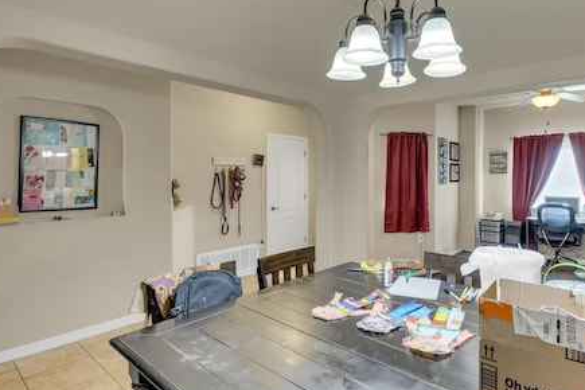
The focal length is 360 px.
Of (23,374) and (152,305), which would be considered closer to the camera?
(152,305)

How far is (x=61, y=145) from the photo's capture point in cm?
337

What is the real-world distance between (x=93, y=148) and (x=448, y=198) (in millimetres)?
4879

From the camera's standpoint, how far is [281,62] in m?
2.87

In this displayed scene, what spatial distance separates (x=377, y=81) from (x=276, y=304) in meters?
2.30

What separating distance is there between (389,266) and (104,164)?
2.76 metres

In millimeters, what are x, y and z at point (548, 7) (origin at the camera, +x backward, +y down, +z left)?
(-1877, -1098, -1494)

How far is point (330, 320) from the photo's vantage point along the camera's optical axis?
169cm

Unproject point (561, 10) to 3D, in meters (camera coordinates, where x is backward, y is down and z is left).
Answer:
(-1.86, -1.08, -1.56)

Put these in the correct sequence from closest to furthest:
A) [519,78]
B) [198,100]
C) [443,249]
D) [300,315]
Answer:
[300,315], [519,78], [198,100], [443,249]

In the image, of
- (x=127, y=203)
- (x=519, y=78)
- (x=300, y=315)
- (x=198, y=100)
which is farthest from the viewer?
(x=198, y=100)

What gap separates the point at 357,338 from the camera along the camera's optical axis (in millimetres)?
1501

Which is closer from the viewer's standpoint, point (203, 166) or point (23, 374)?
point (23, 374)

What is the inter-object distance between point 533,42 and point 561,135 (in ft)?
13.0

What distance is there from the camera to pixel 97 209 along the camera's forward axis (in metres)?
3.59

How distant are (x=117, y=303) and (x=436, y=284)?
2.93 metres

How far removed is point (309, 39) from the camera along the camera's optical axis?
8.75ft

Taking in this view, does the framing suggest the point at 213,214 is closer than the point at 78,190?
No

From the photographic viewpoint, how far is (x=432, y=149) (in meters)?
5.29

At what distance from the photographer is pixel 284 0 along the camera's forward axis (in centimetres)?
228

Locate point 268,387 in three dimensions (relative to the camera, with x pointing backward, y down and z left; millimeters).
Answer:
(-1223, 612, 65)

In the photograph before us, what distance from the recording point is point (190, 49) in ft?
8.17

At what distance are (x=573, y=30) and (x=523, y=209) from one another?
168 inches
